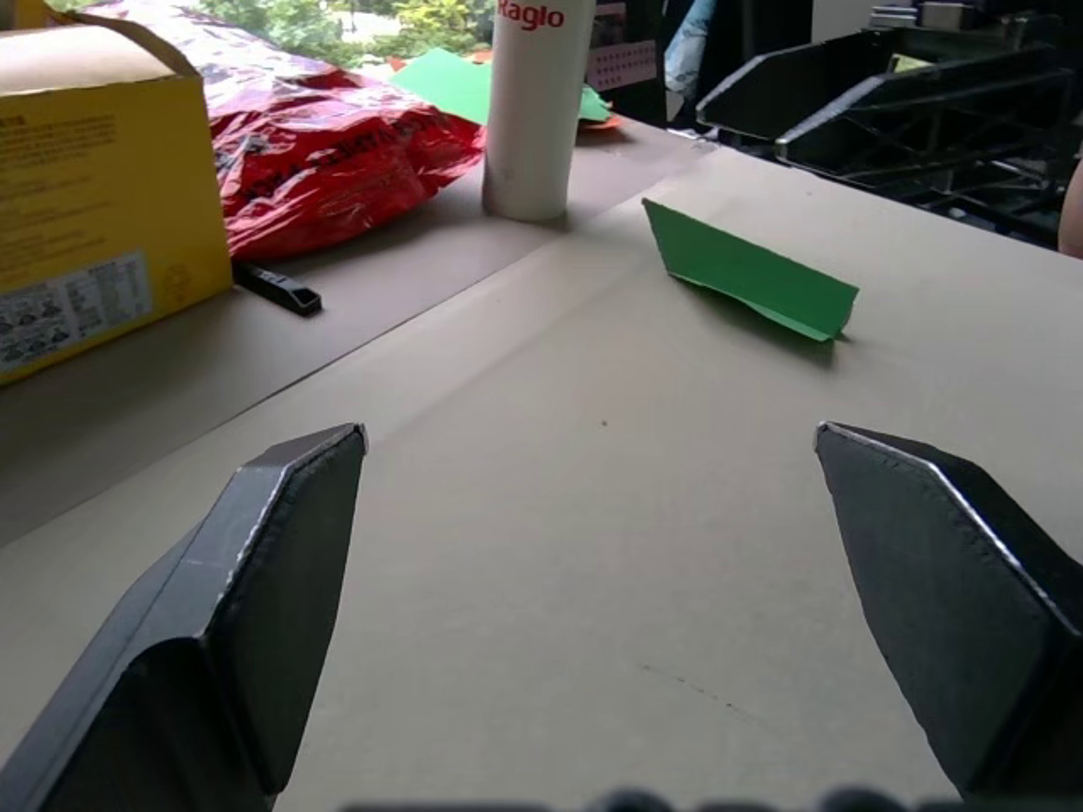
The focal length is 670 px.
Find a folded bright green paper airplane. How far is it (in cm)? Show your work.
Pixel: (750, 271)
Endpoints: (654, 236), (848, 319)
Size in pixels = sqrt((848 - 654)^2 + (319 - 236)^2) = 211 px
True size ≈ 11.8 cm
Depth = focal length * true size / size in pixels = 670 * 11.8 / 211 = 37.5 cm
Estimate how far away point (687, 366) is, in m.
0.338
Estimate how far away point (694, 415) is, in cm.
30.5
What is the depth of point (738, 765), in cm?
17.9
